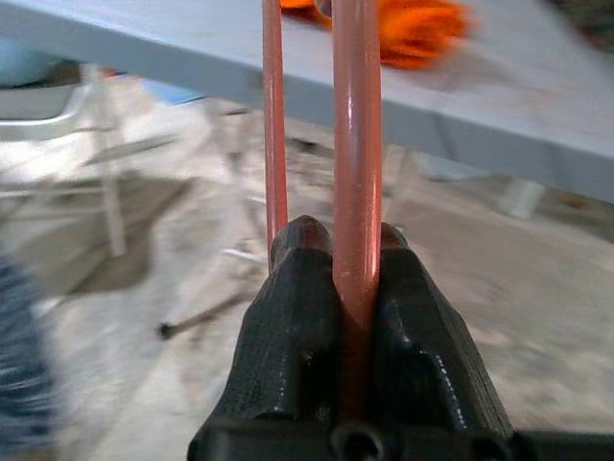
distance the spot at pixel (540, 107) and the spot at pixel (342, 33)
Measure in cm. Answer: It's about 36.7 centimeters.
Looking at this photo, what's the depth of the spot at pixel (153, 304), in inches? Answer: That's 38.4 inches.
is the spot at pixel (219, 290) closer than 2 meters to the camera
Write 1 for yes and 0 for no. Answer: 1
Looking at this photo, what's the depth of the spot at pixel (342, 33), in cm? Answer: 6.7 centimeters, roughly.
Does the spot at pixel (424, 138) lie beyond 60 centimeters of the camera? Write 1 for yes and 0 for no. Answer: 0
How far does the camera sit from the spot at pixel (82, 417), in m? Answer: 0.798 meters from the camera.
